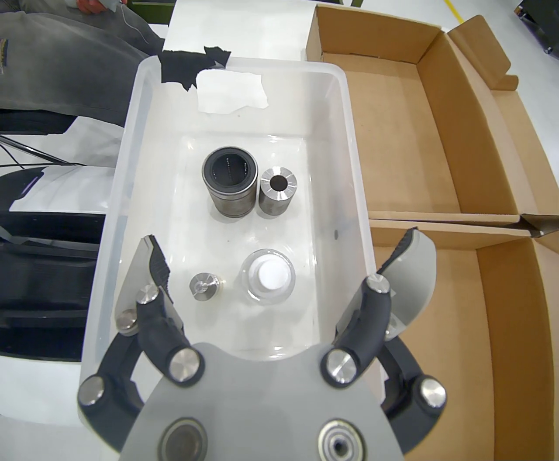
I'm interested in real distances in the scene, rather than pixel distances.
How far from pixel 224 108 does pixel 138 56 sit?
34.7 centimetres

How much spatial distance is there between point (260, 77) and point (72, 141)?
1.122 m

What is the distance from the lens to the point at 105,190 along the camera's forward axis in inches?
18.91

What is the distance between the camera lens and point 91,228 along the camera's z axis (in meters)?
0.509

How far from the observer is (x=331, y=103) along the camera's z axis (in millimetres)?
215

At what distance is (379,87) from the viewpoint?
12.87 inches

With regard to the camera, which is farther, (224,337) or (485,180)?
(485,180)

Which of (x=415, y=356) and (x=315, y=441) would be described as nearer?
(x=315, y=441)

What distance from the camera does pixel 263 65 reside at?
19.7cm

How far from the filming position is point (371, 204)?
0.270 m

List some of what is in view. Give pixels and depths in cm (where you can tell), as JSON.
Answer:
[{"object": "white label", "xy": [229, 91], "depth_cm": 22.3}, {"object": "smaller steel bushing", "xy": [278, 190], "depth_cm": 22.4}, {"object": "clear plastic bin", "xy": [352, 146]}, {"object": "large dark sleeve bearing", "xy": [229, 180]}]

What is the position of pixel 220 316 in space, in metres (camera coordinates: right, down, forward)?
(-0.055, 0.101, 0.225)

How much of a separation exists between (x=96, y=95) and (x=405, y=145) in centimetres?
59.7

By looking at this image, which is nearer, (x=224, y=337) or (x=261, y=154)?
(x=224, y=337)

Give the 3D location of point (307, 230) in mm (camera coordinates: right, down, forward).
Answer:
(43, 9, 258)

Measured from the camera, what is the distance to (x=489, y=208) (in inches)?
9.37

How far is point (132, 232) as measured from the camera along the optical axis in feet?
0.584

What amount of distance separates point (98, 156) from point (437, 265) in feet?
3.907
